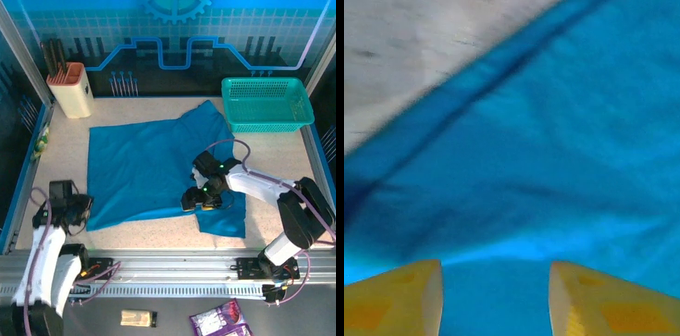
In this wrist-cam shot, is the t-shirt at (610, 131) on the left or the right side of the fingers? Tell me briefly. For the t-shirt at (610, 131), it's right.
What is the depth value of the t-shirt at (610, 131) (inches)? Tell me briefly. Roughly 7.4 inches from the viewpoint.
